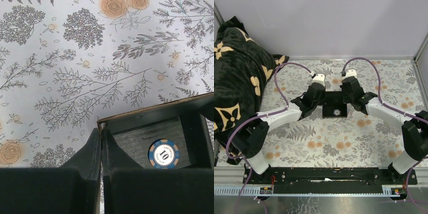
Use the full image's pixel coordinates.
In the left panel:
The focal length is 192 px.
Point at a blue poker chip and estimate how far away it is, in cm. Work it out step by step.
Position in the image: (162, 154)
Edge pixels: (147, 153), (179, 153)
Size in pixels = 179 - 147 = 32 px
Actual size ≈ 4.1 cm
Distance from the camera = focal length · actual size / size in pixels = 192 · 4.1 / 32 = 24.6 cm
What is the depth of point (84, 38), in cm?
27.2
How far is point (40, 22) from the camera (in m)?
0.268
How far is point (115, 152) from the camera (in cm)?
9.6
